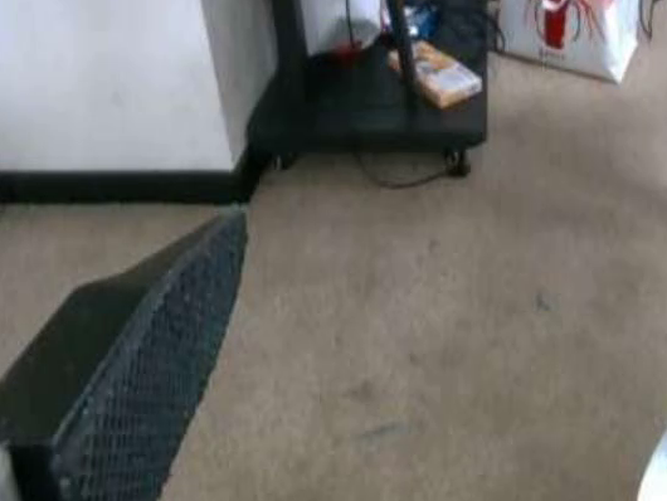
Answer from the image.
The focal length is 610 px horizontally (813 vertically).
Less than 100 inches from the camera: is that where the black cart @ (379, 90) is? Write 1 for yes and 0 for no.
1

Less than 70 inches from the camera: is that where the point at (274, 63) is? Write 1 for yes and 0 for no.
1

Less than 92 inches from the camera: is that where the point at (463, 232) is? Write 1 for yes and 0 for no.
1

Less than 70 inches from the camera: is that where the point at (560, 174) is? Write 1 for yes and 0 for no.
1

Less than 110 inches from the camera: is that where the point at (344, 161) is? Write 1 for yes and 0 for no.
1

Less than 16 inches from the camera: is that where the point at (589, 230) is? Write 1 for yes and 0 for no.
0

